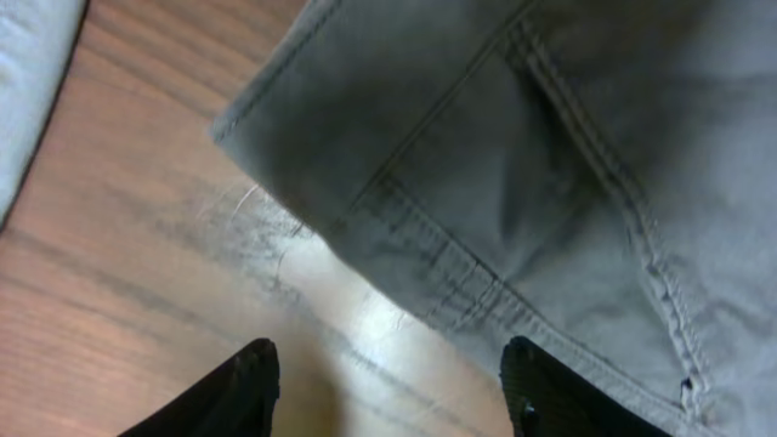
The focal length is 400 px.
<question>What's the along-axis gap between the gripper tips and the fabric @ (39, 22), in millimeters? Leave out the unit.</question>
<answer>50</answer>
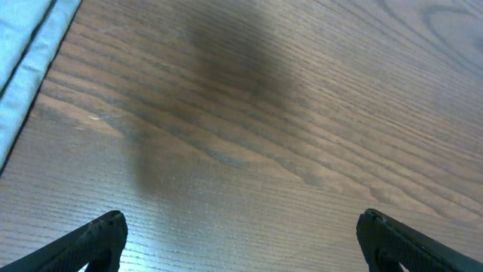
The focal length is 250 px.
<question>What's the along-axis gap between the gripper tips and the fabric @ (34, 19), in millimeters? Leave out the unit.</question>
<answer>120</answer>
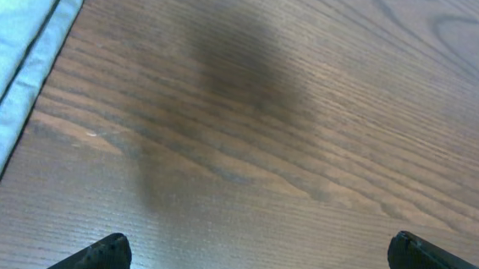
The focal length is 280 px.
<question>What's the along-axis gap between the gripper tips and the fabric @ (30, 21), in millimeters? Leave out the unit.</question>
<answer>138</answer>
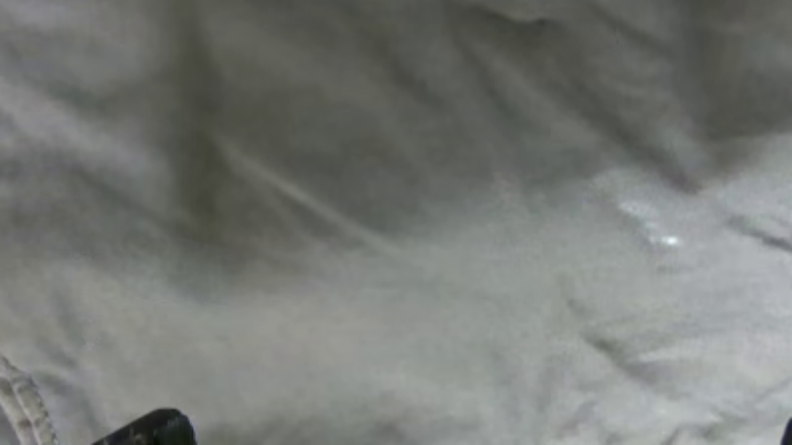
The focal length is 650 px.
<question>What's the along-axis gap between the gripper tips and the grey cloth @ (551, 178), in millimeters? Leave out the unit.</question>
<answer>67</answer>
